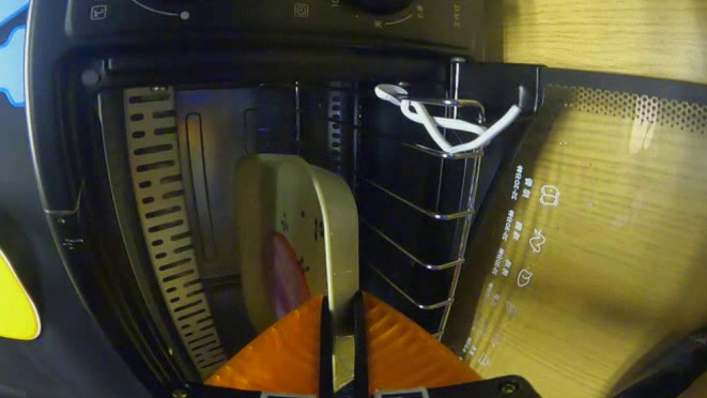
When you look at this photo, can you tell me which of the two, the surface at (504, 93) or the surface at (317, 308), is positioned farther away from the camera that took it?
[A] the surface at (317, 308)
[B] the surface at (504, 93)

A

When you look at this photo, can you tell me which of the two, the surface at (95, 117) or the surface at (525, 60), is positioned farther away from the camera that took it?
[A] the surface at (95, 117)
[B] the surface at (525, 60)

B

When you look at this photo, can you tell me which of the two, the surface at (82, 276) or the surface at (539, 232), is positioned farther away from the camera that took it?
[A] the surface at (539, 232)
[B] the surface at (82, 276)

A

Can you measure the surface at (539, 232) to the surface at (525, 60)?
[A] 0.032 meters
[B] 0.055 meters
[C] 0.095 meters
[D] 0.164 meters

C

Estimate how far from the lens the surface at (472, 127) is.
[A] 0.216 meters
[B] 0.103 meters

B

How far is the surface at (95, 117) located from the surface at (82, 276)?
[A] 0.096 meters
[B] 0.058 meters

B

